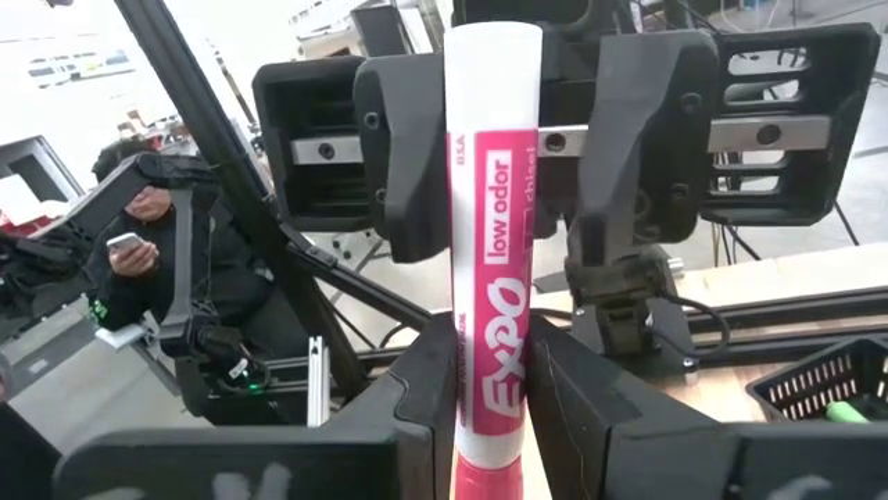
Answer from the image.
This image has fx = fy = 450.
> distance from fingertips to the black basket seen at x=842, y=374? Give it in cm. Leave out the unit.
41.6
> distance from fingertips to the pink marker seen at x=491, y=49? Give it in cm. Leave out the unit.
6.2
